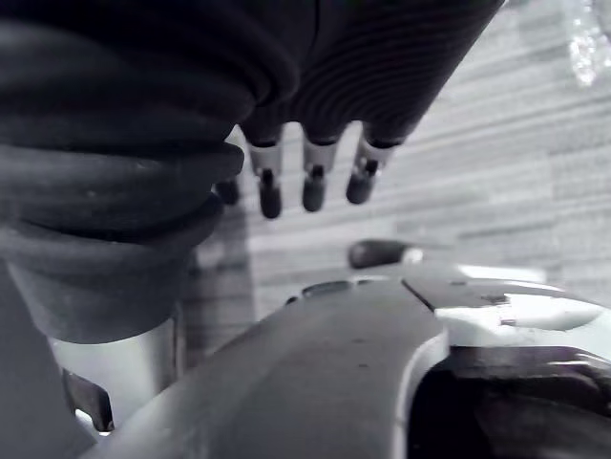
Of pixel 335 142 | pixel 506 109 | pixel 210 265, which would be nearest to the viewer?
pixel 335 142

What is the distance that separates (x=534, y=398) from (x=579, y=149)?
577 millimetres

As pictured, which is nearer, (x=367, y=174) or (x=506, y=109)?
(x=367, y=174)

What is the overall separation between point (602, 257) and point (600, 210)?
73 mm

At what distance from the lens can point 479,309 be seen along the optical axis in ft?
0.261

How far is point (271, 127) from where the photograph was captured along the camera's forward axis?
0.300 feet

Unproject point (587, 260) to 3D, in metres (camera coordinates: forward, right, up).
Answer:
(0.442, 0.454, -0.033)

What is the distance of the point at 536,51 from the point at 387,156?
565 millimetres

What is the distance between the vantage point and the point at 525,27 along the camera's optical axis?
0.477 metres

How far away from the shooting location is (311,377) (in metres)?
0.060

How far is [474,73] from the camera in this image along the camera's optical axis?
1.636 ft

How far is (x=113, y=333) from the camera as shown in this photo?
0.062 m

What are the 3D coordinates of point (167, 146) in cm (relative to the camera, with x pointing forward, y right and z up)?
(4.5, -2.0, 1.5)

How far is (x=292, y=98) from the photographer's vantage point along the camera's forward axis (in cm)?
7.6

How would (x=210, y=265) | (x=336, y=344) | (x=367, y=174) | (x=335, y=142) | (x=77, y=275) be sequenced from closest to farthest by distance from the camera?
1. (x=77, y=275)
2. (x=336, y=344)
3. (x=335, y=142)
4. (x=367, y=174)
5. (x=210, y=265)

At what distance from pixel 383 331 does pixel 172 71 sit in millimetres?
64

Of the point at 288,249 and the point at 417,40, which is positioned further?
the point at 288,249

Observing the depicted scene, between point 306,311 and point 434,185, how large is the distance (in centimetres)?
50.2

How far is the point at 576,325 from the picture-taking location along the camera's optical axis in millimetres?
72

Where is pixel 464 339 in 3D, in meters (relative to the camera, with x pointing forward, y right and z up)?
(0.077, 0.045, -0.027)

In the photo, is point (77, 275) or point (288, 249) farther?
point (288, 249)

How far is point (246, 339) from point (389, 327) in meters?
0.040

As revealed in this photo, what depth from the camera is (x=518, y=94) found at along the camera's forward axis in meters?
0.477
